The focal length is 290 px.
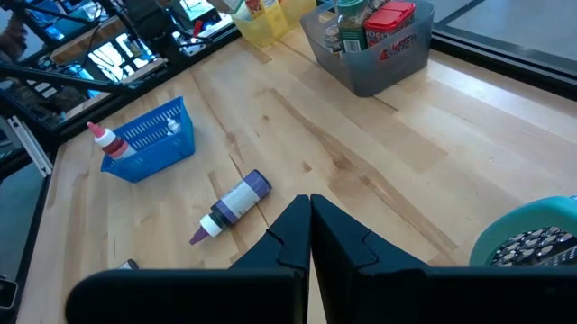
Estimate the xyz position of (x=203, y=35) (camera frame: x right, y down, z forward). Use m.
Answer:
(-0.239, -0.355, 0.810)

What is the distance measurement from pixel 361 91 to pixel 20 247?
0.63 m

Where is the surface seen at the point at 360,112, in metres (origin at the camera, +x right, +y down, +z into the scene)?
(0.104, -0.072, 0.424)

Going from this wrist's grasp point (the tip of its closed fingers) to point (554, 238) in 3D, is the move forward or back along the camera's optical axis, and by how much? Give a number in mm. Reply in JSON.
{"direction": "forward", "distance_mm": 44}

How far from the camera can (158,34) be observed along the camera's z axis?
2.213 ft

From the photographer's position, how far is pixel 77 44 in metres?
1.58

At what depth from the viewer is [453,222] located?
282 mm

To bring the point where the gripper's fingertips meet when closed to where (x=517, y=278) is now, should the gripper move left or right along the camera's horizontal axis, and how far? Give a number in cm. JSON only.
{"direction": "right", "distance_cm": 1.7}

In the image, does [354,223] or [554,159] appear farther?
[554,159]

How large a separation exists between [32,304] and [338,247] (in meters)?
0.54

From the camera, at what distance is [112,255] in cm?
41.4

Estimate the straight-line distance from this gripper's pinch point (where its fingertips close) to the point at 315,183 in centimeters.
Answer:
26.2

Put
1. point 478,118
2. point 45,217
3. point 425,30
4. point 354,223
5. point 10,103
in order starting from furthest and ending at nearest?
point 10,103
point 45,217
point 425,30
point 478,118
point 354,223

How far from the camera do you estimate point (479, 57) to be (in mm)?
399

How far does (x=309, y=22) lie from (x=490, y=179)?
1.235ft

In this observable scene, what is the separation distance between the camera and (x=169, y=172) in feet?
1.61

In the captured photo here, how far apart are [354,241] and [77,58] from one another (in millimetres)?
2012

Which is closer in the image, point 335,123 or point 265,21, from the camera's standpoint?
point 335,123

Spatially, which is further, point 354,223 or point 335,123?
point 335,123

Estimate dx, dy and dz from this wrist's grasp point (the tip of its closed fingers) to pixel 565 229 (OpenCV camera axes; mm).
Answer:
(110, 11, 17)

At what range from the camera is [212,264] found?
347 mm

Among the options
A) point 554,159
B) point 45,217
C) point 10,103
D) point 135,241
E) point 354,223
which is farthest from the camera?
point 10,103

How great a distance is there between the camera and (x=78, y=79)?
0.67m

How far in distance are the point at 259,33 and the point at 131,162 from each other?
392 mm

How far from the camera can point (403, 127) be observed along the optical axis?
379mm

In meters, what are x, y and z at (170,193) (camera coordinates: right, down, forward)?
(-0.185, 0.050, 0.455)

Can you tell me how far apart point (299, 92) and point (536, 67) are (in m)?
0.32
